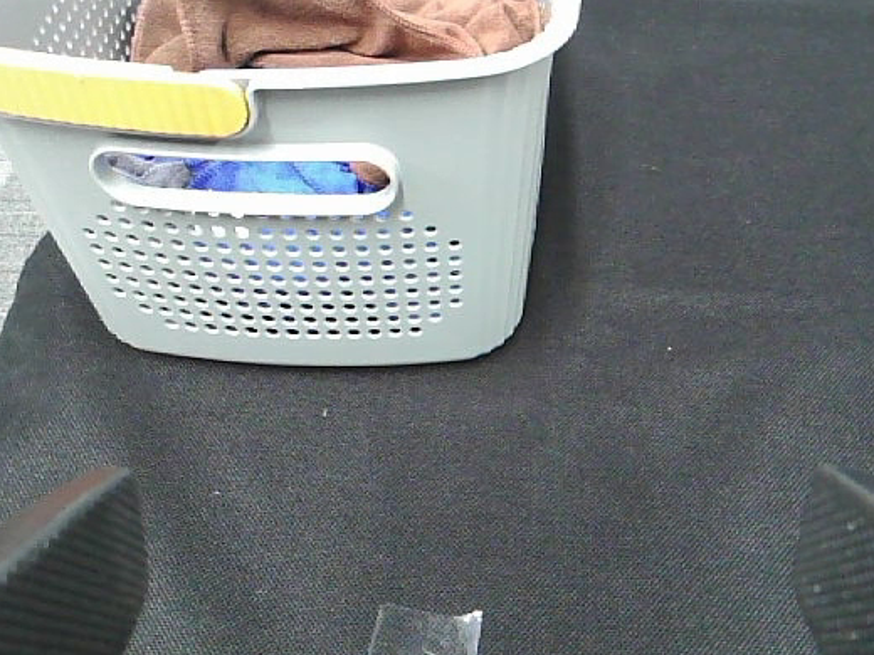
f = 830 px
For the fingers to line up with the brown towel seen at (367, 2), the hand should shift 2.1 in to the left.
In this image, the depth of the brown towel is roughly 18.3 in.
On the wrist cam picture, the brown towel is away from where the fingers aim, vertically, by 2.7 in up.
